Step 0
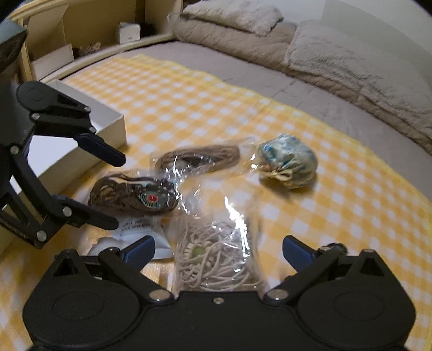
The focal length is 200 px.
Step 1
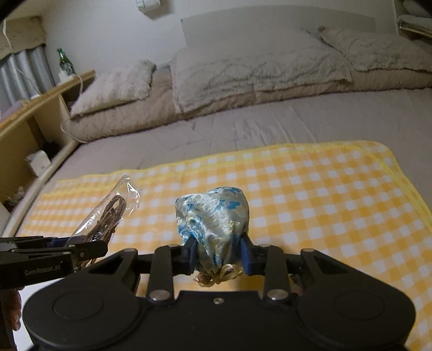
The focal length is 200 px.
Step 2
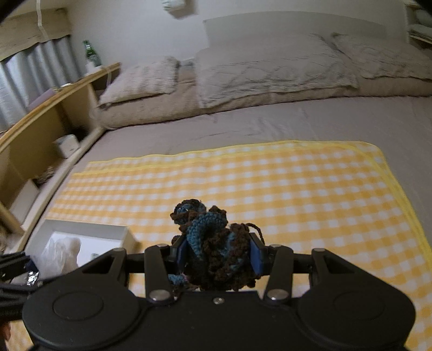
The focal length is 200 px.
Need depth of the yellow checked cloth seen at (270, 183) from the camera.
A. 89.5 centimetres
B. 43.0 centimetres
B. 43.0 centimetres

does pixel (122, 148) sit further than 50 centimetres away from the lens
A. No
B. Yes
B. Yes

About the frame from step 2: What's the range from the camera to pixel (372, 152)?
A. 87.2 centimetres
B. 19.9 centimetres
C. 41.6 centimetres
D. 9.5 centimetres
C. 41.6 centimetres

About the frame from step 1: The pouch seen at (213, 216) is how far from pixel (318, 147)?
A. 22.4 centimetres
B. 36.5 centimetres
B. 36.5 centimetres

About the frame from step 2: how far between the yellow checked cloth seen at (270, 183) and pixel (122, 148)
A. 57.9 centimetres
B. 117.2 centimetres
A. 57.9 centimetres

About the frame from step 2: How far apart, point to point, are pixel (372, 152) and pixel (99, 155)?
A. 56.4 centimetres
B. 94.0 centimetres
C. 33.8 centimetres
B. 94.0 centimetres

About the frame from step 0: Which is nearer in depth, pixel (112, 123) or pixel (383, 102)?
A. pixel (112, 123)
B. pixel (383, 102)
A. pixel (112, 123)

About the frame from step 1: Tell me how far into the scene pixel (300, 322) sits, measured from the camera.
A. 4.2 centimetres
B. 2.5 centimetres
A. 4.2 centimetres

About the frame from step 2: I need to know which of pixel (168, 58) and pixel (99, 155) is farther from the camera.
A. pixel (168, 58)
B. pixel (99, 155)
A. pixel (168, 58)

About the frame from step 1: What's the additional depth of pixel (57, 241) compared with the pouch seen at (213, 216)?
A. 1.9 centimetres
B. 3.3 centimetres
B. 3.3 centimetres

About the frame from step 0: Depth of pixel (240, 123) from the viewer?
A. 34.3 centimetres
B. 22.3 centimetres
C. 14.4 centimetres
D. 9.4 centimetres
A. 34.3 centimetres

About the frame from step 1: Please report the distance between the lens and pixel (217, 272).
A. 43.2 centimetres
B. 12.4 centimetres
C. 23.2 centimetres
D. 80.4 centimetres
B. 12.4 centimetres

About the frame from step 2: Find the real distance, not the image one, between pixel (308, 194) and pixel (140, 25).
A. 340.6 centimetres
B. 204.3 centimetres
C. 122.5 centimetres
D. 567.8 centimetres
C. 122.5 centimetres

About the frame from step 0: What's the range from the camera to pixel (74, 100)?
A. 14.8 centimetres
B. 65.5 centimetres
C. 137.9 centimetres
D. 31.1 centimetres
A. 14.8 centimetres

